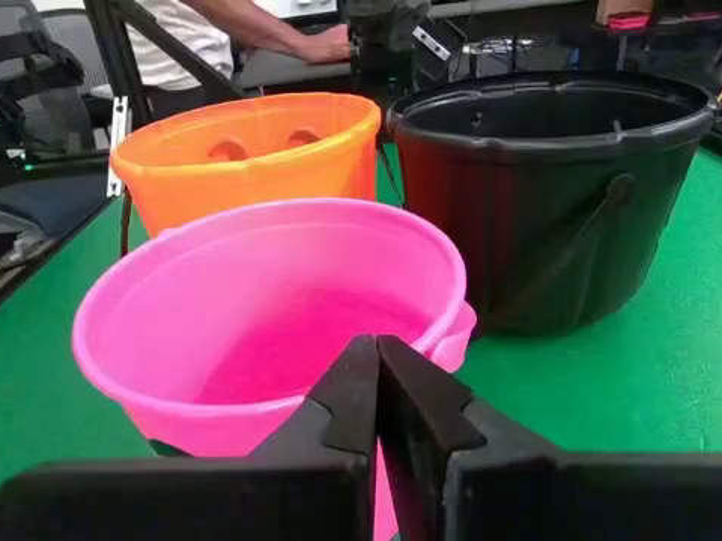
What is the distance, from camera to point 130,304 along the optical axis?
21.0 cm

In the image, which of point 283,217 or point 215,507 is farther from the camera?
point 283,217

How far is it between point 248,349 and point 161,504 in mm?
241

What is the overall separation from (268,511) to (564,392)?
0.906 ft

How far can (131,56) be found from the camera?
66.3cm

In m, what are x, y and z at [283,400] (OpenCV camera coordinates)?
(-0.021, 0.035, 0.130)

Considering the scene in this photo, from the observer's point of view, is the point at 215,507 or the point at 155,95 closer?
the point at 215,507

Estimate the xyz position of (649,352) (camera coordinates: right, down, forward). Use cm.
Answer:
(17.3, 5.0, 30.2)

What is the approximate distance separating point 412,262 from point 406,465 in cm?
15.1

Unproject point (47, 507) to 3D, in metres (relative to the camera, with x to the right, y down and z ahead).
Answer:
(-0.023, 0.017, 0.034)

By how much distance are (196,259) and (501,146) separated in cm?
15.9

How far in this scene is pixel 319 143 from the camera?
0.881 feet

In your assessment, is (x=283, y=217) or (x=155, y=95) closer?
(x=283, y=217)

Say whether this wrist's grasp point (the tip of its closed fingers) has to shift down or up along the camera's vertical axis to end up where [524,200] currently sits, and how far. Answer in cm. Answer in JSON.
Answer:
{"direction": "up", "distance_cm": 5.4}

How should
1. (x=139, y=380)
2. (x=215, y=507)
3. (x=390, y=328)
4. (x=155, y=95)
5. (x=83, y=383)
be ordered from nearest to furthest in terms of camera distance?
(x=215, y=507) < (x=139, y=380) < (x=390, y=328) < (x=83, y=383) < (x=155, y=95)

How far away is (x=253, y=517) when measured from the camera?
0.116ft

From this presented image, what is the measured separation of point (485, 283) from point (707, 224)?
26.5 centimetres

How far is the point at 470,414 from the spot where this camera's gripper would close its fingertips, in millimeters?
42

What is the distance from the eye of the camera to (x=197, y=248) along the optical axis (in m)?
0.240

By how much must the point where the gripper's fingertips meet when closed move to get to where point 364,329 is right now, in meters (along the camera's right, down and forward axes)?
(-0.003, 0.013, 0.153)

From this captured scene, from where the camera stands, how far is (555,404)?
0.890 ft

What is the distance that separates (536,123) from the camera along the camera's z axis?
0.376 meters

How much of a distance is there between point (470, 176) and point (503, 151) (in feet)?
0.073

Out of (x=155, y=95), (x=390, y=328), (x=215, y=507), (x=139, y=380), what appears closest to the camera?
(x=215, y=507)

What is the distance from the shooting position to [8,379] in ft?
1.052

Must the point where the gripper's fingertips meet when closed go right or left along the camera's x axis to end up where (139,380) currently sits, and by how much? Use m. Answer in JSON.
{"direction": "left", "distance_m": 0.099}

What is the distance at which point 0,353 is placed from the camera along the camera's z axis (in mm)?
347
